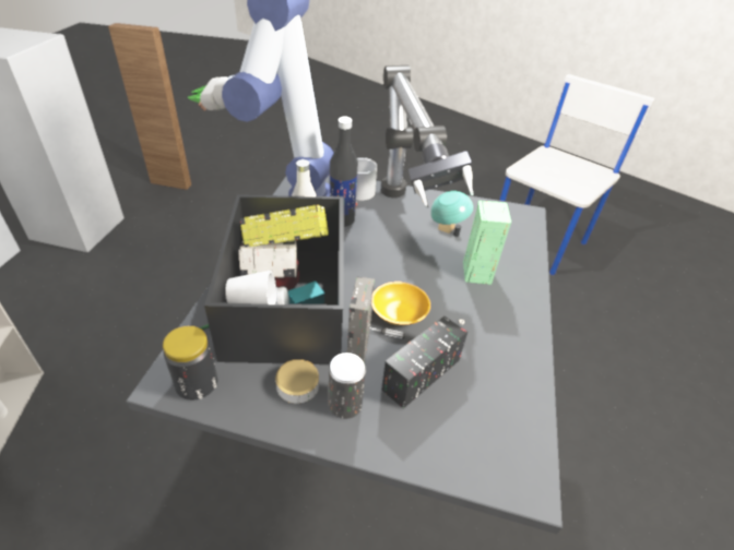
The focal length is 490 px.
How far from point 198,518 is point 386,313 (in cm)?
108.2

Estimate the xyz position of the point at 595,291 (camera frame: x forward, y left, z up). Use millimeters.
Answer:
(2617, -1174, -87)

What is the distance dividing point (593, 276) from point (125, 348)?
2.392m

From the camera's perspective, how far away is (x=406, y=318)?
113.0 centimetres

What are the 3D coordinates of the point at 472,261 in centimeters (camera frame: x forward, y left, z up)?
(119.6, -25.1, 3.3)

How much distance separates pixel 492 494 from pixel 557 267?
6.929ft

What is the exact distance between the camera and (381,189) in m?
1.512

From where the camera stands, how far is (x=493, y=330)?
1.126 meters

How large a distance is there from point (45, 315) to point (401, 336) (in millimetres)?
2000

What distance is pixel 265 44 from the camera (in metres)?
1.126

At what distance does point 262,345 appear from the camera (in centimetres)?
97.1

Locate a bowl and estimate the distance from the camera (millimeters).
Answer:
(401, 303), 1163 millimeters

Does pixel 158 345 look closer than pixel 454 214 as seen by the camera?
No

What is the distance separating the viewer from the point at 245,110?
1.172 m

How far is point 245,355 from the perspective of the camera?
991 mm

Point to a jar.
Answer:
(190,362)

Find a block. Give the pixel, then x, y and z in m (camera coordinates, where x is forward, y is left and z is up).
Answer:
(307,295), at (1.116, 0.138, -0.047)

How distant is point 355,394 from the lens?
878mm

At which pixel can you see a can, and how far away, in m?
(346, 385), 0.852 m

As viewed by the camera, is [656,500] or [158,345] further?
[158,345]

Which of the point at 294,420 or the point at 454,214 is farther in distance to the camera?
the point at 454,214
